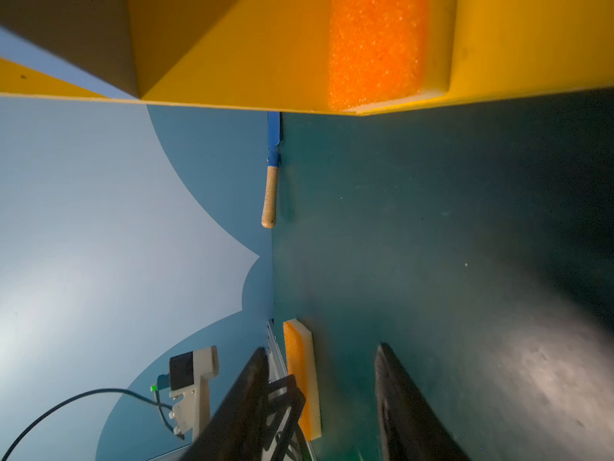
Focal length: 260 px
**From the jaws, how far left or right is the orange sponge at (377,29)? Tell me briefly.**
My estimate is 0.028 m to the right.

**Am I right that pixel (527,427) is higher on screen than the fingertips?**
No.

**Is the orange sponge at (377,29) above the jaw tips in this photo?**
Yes.

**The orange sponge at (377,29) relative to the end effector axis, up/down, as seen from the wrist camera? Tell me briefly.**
You need 0.103 m up.

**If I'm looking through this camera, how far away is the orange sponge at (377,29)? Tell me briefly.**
I'd estimate 0.111 m.

